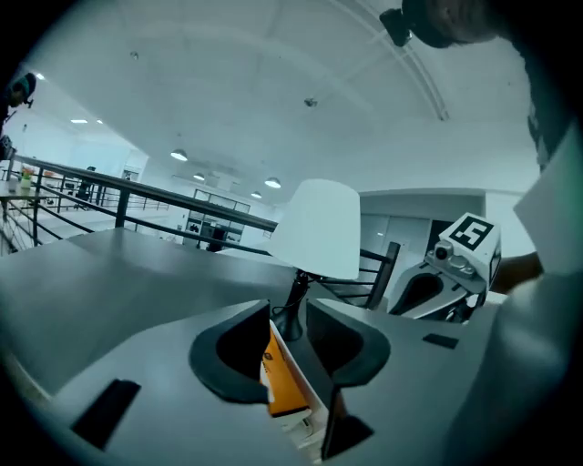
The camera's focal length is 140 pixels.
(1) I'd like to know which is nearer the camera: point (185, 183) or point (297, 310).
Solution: point (297, 310)
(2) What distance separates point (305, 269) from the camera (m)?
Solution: 0.21
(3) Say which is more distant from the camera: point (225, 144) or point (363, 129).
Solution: point (225, 144)
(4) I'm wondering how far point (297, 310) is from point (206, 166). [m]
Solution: 6.86
